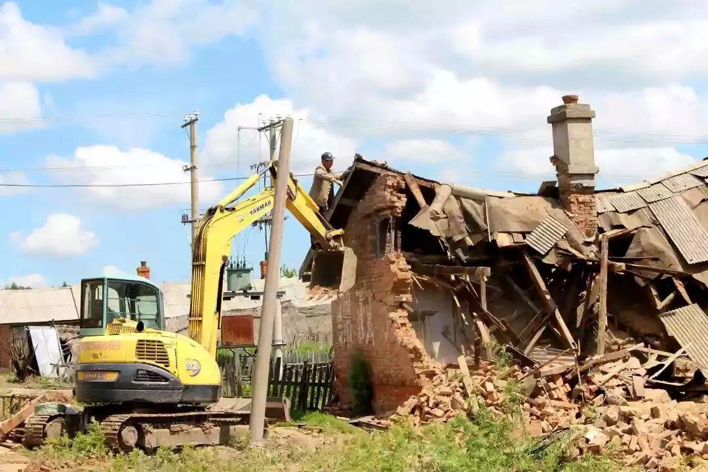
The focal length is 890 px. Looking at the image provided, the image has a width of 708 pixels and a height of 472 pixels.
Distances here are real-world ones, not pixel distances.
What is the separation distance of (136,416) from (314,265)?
527 centimetres

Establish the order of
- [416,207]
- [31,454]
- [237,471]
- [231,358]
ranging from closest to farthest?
1. [237,471]
2. [31,454]
3. [416,207]
4. [231,358]

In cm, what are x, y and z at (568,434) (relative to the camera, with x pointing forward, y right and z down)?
(1178, 282, 262)

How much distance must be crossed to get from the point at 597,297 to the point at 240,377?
30.5 feet

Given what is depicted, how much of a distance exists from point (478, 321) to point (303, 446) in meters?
4.24

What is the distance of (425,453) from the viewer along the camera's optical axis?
11.4m

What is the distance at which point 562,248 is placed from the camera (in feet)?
51.9

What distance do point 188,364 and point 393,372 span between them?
4.02 meters

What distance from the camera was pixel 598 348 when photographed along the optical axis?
15164 millimetres

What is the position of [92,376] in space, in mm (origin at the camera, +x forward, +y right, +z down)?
(13211, -3862, 2079)

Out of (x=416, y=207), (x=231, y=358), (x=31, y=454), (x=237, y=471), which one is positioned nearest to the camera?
(x=237, y=471)

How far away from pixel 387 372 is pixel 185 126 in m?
20.0

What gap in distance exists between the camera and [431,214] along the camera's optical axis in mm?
15359

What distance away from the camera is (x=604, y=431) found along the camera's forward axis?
12.1 metres

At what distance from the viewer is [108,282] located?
1365 centimetres

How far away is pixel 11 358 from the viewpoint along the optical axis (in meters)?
32.0

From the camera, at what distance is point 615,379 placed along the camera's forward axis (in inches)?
571

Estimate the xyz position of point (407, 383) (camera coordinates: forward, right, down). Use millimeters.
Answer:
(15430, 923, 2553)

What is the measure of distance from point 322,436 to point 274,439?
4.41 feet

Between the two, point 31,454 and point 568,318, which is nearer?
point 31,454

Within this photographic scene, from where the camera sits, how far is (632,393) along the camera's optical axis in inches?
562

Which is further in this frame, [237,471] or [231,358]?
[231,358]

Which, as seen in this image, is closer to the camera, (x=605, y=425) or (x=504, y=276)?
(x=605, y=425)
